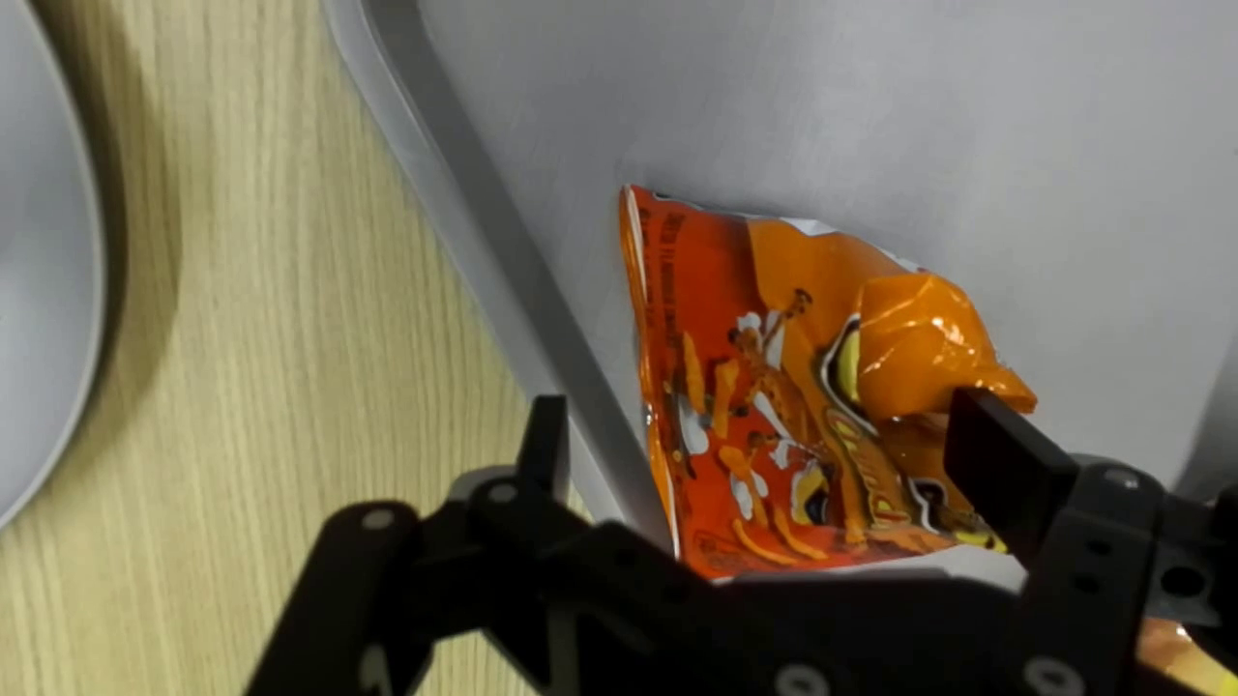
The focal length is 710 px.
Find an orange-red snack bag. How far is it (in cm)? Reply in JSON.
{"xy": [814, 344], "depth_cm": 15.2}
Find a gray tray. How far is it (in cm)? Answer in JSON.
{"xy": [1003, 133], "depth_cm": 19.8}
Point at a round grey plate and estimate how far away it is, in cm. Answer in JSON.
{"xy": [49, 199], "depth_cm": 19.6}
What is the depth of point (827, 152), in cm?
19.9
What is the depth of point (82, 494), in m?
0.229
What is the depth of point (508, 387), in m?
0.221
